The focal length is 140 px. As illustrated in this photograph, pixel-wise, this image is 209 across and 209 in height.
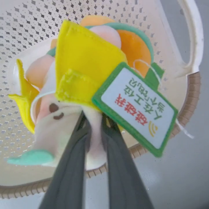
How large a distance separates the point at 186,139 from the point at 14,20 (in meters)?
0.393

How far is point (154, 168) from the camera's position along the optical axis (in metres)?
0.317

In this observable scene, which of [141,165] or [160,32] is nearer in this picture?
[160,32]

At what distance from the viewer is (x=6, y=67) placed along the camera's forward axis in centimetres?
26.9

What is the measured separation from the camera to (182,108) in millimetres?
156

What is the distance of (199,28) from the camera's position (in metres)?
0.129

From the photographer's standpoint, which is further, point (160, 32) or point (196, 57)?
point (160, 32)

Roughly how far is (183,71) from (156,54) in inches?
1.96

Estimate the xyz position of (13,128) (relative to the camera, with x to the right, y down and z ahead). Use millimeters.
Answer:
(-162, 42, 245)

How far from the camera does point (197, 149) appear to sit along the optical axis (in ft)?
1.040

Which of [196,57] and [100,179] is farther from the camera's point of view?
[100,179]

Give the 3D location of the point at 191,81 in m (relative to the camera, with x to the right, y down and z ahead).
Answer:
(0.093, -0.025, 0.151)

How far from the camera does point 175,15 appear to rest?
295 millimetres

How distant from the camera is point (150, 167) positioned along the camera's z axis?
317 millimetres

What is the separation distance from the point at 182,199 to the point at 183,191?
19mm

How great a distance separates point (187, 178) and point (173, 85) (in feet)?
0.855

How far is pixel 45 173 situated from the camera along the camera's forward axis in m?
0.160

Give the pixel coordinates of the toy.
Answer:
[87, 58]
